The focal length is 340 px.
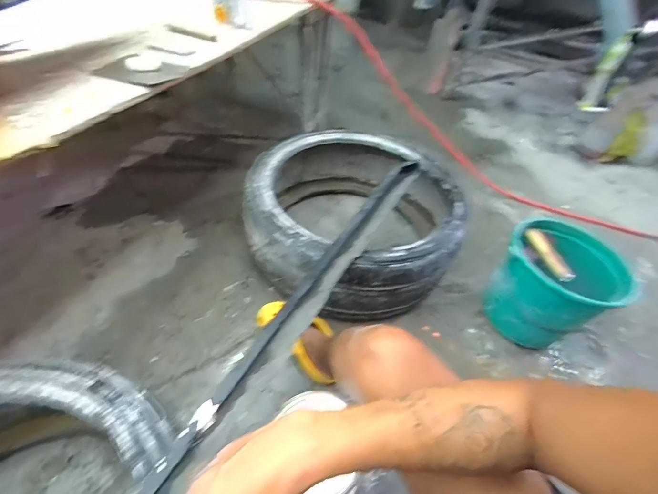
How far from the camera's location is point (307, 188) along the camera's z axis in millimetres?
1277

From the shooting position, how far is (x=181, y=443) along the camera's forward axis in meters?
0.464

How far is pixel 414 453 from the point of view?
27.6cm

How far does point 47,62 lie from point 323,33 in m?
0.818

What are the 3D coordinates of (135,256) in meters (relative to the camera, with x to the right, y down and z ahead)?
(-0.568, 0.027, 0.991)

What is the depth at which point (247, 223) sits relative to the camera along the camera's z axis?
2.949ft

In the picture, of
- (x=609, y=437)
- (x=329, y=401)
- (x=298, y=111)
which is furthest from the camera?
(x=298, y=111)

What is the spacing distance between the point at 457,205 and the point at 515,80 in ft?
5.398

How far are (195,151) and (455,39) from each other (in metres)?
1.675

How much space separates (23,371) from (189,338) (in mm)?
324

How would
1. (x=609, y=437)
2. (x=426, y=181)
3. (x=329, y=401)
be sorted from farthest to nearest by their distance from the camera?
(x=426, y=181) → (x=329, y=401) → (x=609, y=437)

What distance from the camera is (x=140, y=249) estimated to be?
101.3cm

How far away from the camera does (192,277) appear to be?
3.296ft

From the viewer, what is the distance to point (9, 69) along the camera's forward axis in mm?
569

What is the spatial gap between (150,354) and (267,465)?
69.7cm

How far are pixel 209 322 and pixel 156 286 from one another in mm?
224

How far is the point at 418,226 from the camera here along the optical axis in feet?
3.887

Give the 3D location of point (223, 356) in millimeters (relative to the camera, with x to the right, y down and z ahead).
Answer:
(-259, 270, 831)

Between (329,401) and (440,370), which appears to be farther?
(329,401)

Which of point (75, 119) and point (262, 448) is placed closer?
point (262, 448)

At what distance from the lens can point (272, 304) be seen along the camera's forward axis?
2.836ft

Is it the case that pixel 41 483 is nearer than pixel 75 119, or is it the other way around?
pixel 75 119

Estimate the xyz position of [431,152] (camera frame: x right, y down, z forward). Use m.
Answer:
(0.439, -0.407, 1.449)
